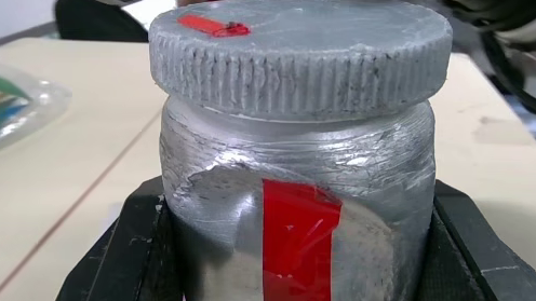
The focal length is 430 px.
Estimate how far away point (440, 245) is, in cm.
7.0
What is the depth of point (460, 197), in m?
0.077
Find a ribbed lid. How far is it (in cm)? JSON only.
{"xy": [318, 57], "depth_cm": 5.4}
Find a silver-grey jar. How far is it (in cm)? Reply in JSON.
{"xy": [299, 122], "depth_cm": 5.8}
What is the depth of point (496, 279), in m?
0.060
